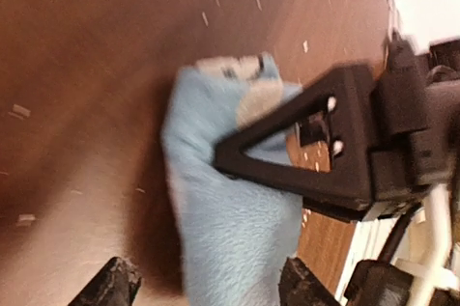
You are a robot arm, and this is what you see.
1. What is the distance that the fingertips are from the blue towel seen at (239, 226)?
2.1 inches
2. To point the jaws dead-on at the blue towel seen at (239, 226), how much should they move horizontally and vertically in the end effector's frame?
0.6 inches right, then 0.9 inches down
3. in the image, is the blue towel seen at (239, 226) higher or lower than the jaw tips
higher
